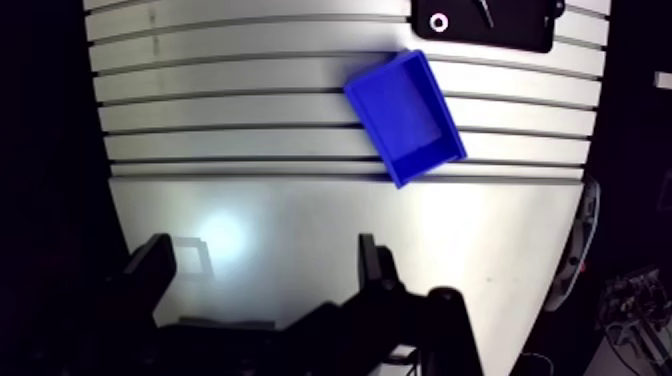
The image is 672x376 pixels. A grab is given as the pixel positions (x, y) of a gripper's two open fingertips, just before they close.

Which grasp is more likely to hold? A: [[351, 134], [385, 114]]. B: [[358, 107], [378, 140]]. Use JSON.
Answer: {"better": "A", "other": "too_narrow"}

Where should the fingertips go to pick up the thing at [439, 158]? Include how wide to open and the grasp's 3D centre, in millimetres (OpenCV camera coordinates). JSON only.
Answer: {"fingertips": [[424, 117], [461, 113]], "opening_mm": 50, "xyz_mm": [144, -107, 473]}

